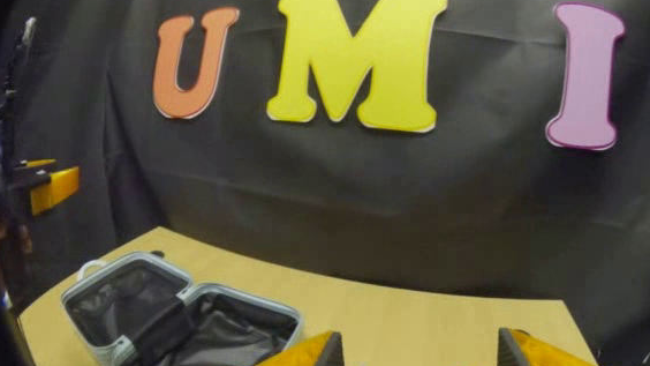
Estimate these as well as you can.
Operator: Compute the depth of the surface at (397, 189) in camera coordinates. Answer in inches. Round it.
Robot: 30 in
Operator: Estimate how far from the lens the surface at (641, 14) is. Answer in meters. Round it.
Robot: 0.50 m
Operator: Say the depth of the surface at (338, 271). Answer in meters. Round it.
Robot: 0.85 m
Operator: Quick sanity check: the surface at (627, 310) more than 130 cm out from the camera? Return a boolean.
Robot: false
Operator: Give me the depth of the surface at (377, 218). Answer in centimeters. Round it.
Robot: 79 cm
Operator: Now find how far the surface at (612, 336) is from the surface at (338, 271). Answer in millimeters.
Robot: 730 mm
